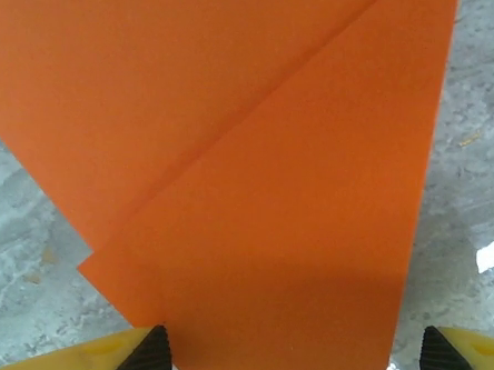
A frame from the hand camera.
From the end effector fingertips to the folded orange paper at [262, 142] it is five centimetres.
